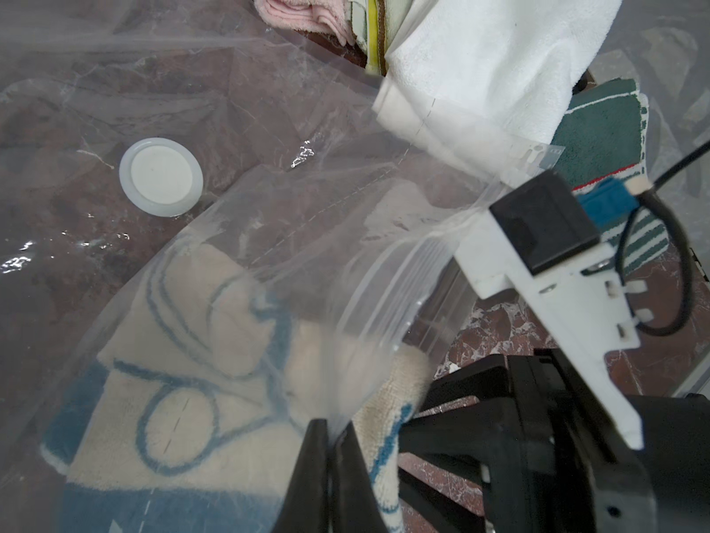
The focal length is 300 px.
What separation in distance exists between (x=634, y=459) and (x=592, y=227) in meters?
0.073

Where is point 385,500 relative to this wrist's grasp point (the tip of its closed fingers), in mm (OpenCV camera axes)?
(21, 46, 36)

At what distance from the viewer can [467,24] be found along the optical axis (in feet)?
0.929

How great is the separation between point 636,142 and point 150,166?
1.610ft

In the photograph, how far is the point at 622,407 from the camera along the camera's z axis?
0.382 ft

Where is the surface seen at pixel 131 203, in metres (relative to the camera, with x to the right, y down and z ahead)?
(-0.168, -0.044, 0.209)

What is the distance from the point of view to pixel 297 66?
11.03 inches

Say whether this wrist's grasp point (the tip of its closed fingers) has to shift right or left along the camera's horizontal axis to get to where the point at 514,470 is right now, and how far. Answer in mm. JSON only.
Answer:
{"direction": "right", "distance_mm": 70}

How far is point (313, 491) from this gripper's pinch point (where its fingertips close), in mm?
31

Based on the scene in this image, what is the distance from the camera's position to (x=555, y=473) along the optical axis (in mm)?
120

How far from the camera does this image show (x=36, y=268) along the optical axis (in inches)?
7.15

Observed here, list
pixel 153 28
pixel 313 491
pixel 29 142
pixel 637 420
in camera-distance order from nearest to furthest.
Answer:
1. pixel 313 491
2. pixel 637 420
3. pixel 29 142
4. pixel 153 28

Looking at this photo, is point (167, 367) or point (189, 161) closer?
point (167, 367)

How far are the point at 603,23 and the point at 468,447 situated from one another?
0.354 meters

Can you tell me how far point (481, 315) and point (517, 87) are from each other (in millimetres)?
207

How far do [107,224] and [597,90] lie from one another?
18.78 inches

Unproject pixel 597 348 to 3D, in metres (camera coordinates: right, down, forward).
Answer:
(0.091, 0.029, 0.121)

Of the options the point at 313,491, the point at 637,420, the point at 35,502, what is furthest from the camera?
the point at 35,502

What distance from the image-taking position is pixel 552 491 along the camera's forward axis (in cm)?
12.1

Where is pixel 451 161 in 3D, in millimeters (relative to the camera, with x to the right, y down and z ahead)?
(97, -100, 313)

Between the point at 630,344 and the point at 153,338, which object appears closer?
the point at 630,344

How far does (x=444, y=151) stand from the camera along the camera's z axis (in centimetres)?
30.7

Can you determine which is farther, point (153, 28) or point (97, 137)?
point (153, 28)

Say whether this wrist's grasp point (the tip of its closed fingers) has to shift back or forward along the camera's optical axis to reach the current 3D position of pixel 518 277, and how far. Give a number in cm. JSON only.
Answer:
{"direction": "forward", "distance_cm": 3.0}

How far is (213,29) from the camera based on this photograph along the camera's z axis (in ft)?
0.845

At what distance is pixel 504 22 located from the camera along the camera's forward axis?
295 millimetres

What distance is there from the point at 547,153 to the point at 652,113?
0.325 metres
